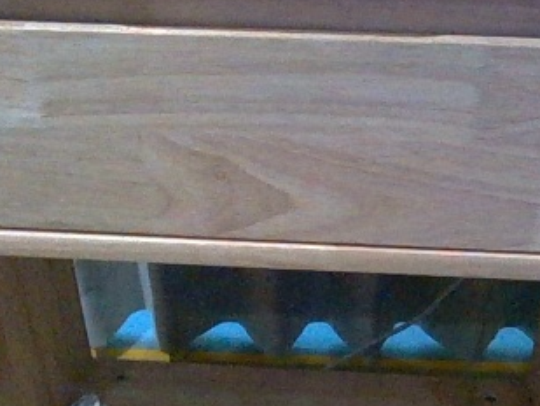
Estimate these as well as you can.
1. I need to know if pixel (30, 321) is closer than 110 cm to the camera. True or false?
True
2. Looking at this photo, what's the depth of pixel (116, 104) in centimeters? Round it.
42 cm
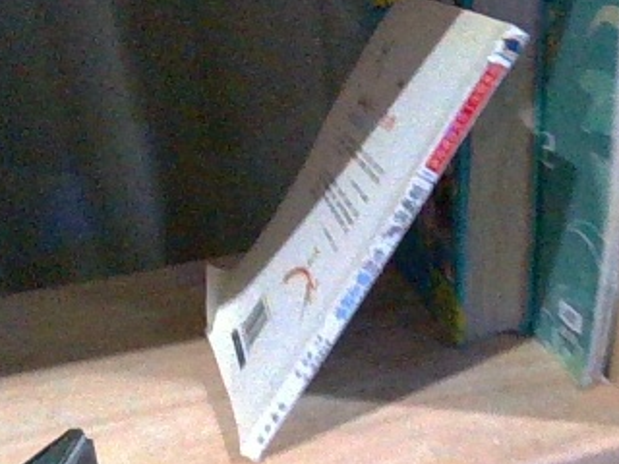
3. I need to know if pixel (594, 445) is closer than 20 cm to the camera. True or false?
False
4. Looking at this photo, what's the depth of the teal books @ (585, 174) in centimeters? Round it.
34 cm
